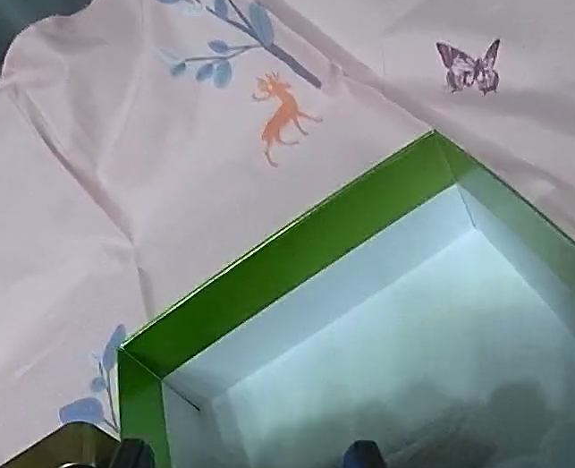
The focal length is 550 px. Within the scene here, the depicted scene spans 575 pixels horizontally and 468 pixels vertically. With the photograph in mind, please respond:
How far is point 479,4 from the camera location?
402 millimetres

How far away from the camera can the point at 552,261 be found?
20.4cm

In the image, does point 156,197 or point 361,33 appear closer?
point 361,33

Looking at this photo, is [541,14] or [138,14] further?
[138,14]

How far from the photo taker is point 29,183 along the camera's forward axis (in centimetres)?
50.3

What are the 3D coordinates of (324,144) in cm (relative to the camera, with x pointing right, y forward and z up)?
(2.9, 42.4, 7.0)

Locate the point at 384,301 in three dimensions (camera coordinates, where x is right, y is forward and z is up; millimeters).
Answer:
(53, 295, -36)

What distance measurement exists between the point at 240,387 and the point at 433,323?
0.117 metres

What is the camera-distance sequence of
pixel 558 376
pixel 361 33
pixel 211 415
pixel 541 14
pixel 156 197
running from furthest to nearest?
pixel 156 197 → pixel 361 33 → pixel 541 14 → pixel 211 415 → pixel 558 376

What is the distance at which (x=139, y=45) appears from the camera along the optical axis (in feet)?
1.635

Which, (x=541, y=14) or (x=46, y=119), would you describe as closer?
(x=541, y=14)

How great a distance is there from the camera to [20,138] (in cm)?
50.3

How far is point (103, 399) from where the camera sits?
37.6 centimetres

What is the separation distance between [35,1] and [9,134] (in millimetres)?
457

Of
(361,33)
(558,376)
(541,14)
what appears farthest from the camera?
(361,33)

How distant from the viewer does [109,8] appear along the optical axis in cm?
52.8

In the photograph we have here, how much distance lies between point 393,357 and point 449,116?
19.0 cm

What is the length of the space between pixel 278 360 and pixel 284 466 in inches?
2.61

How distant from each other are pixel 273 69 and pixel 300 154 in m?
0.086

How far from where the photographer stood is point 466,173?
250mm

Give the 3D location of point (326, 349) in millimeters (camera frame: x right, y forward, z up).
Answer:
(22, 294, -62)

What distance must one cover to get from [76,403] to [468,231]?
0.310 meters

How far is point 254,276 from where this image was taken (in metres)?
0.276
